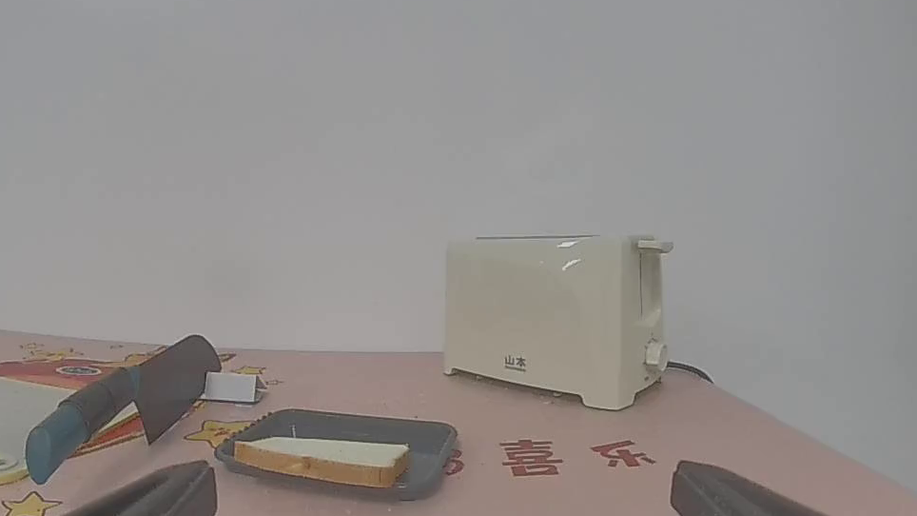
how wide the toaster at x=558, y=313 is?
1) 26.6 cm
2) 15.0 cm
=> 2
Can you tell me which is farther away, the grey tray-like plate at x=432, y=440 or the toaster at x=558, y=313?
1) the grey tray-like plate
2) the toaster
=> 2
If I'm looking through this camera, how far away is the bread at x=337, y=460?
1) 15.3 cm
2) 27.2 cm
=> 2
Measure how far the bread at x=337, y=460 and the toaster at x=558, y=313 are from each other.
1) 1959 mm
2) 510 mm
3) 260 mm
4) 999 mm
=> 3
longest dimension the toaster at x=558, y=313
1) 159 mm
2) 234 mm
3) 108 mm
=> 2
